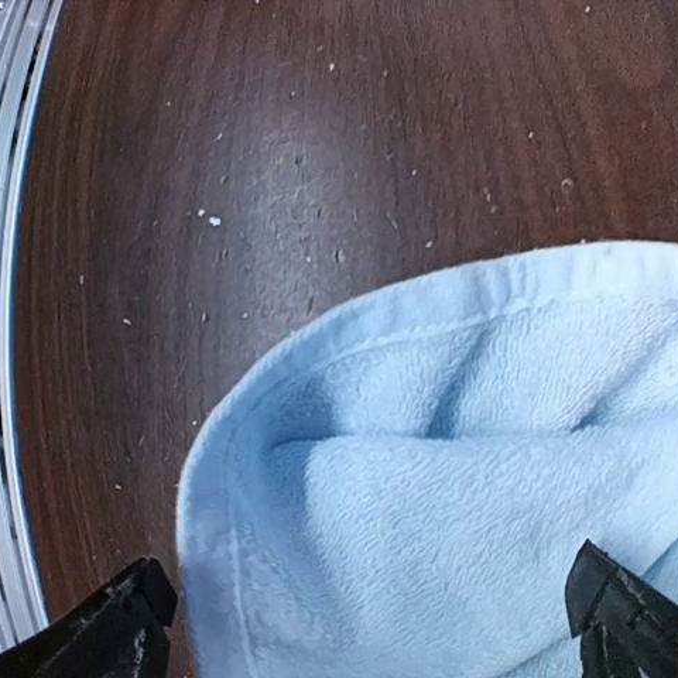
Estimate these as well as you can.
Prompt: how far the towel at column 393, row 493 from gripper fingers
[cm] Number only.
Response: 2.5

